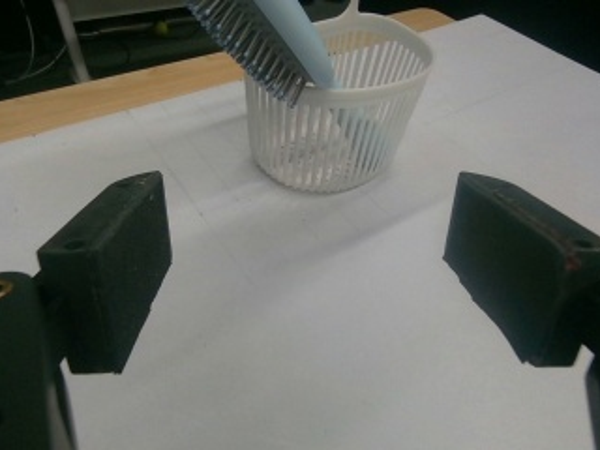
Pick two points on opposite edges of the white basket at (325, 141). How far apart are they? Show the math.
Real size ~ 15.8 cm
Opposite edges: (259, 166), (423, 41)
Size in the image = sqrt((423 - 259)**2 + (166 - 41)**2) = 206 px
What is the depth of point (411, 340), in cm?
24.4
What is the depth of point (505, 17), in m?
0.700
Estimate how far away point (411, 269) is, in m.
0.279
